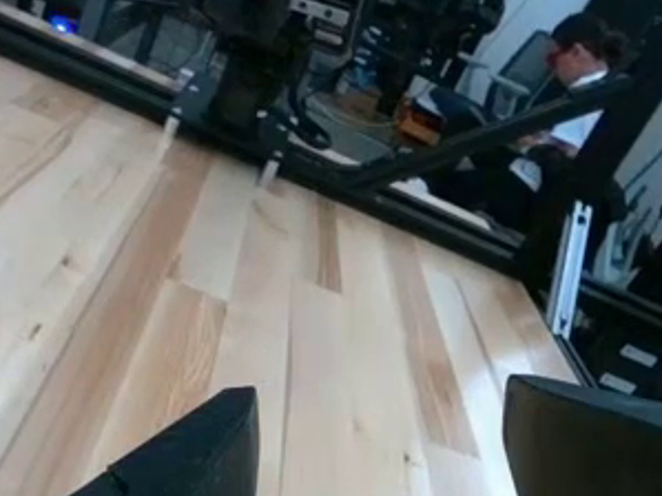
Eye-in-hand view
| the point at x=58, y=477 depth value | 28.2 cm |
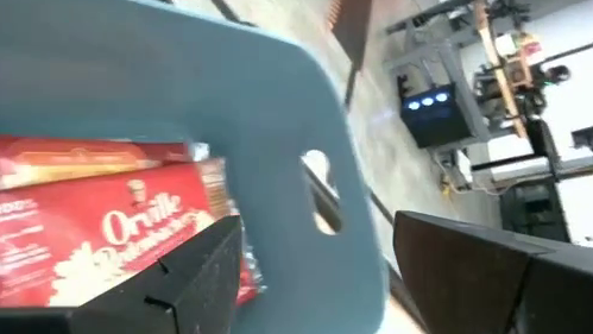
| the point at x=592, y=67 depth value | 372.8 cm |
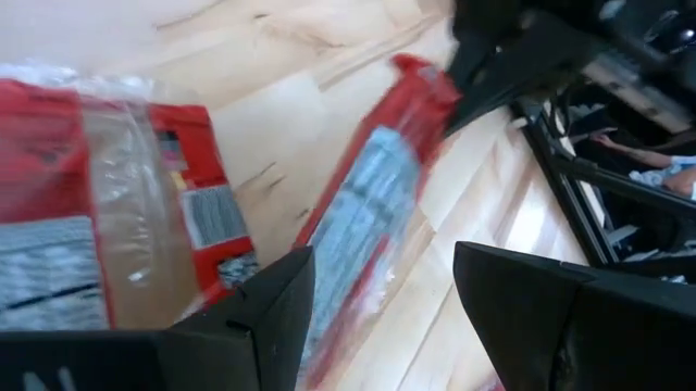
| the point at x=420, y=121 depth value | 13.7 cm |
